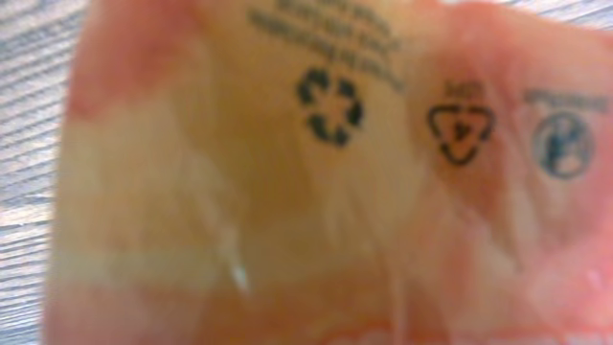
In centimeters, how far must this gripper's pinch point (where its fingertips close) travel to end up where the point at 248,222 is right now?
10.0

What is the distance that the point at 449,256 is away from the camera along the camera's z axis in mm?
221

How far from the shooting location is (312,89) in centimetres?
19.5

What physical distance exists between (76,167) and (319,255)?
15.5 centimetres

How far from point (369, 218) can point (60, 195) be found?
0.186 metres

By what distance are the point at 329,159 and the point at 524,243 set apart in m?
0.170

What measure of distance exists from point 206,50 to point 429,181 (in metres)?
0.169

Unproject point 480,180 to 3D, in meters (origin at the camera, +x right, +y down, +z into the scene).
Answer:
(0.127, 0.005, 0.228)

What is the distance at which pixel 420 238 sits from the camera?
216mm

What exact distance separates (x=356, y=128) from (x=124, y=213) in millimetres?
149

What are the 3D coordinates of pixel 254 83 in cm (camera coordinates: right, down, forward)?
(-3.2, -5.4, 18.8)

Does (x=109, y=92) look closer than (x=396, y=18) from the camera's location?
Yes

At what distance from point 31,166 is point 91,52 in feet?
0.238

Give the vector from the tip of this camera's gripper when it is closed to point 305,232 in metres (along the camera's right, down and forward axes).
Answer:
(-0.001, 0.003, 0.099)

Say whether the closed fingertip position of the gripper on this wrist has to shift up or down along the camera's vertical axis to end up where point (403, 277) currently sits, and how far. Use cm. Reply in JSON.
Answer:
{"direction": "down", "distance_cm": 3.7}

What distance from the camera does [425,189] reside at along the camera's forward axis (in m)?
0.216

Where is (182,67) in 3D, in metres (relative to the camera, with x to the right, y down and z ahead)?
(-0.075, -0.063, 0.185)

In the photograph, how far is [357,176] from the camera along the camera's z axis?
0.203 meters

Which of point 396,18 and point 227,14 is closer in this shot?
point 227,14

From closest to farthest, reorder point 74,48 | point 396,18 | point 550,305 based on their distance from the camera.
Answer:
point 74,48 < point 396,18 < point 550,305

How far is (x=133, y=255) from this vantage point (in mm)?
174

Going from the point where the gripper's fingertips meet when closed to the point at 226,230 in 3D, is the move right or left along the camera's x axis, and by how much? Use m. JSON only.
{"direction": "left", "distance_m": 0.048}

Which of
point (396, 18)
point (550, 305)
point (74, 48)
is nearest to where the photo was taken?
point (74, 48)

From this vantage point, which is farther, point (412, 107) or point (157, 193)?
point (412, 107)

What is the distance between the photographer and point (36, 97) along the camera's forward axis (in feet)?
0.554

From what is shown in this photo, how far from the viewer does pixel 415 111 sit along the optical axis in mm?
212

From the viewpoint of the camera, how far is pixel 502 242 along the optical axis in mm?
233
